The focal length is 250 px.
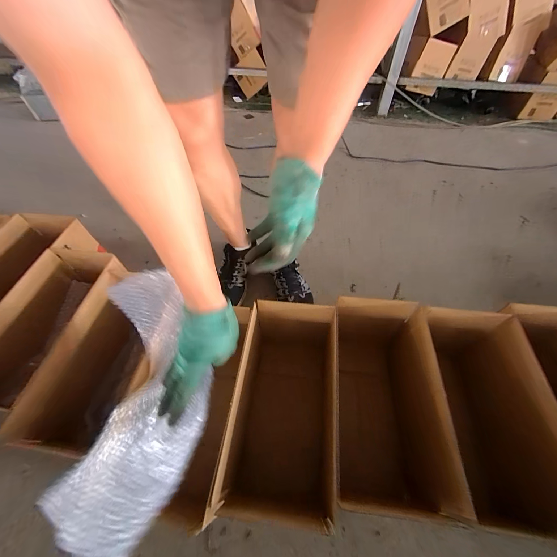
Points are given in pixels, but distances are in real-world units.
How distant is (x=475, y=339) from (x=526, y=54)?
62.94 inches

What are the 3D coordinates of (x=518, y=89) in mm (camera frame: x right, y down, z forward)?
(1231, -971, 1285)

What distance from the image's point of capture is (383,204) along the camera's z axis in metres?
1.080

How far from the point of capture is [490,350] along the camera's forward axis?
0.530 m

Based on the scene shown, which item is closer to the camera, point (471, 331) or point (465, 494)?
point (465, 494)

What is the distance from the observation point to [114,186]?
267 mm

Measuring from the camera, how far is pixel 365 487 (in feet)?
1.726

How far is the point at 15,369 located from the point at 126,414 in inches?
15.51

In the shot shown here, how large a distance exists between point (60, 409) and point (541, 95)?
2307 millimetres

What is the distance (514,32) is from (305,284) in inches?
64.19

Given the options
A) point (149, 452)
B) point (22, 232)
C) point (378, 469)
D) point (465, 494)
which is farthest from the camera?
point (22, 232)

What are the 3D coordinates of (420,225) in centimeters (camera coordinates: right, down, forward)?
(57.7, -21.3, 101.3)

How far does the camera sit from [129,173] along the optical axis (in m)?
0.259

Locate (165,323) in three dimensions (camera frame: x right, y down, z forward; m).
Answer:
(-0.197, 0.079, 0.438)

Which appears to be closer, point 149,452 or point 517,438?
point 149,452

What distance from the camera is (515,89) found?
129.3 centimetres

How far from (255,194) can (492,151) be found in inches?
52.84

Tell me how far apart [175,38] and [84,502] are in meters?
0.619

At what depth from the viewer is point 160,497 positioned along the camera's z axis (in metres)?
0.265

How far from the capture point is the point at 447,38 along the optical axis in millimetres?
1234

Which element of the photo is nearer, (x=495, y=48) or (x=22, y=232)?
(x=22, y=232)

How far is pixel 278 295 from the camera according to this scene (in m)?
0.737

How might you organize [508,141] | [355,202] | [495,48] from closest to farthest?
[355,202] → [495,48] → [508,141]
